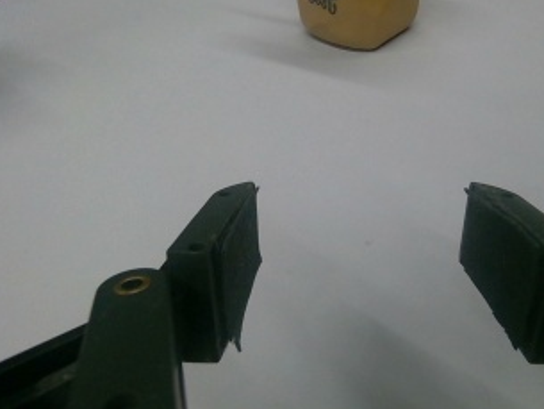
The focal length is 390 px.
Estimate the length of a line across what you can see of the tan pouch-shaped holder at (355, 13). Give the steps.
Physical size: about 7.8 cm
Edge pixels: (300, 16), (414, 16)
Size in the image = 414 - 300 = 114 px
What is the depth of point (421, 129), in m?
0.198
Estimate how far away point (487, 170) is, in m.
0.172
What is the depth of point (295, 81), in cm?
24.6
